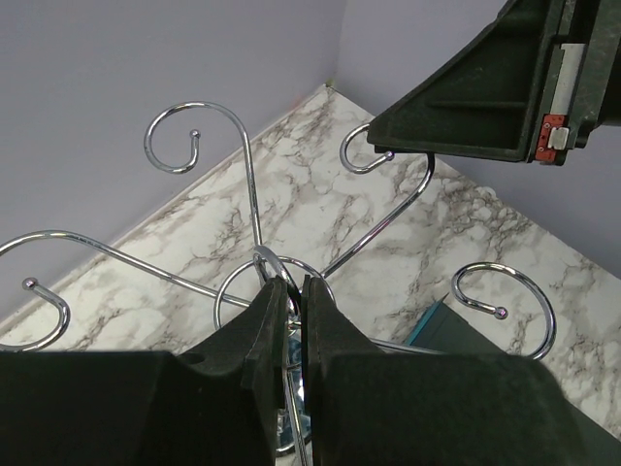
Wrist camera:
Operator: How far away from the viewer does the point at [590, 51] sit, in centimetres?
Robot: 15.0 centimetres or so.
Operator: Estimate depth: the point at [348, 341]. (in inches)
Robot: The depth is 3.3 inches.
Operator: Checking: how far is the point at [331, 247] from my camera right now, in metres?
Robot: 0.561 metres.
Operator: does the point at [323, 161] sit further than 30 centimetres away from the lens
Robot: yep
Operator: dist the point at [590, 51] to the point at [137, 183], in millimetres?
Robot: They're about 499 millimetres apart.
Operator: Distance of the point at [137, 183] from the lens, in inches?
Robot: That's 20.0 inches.
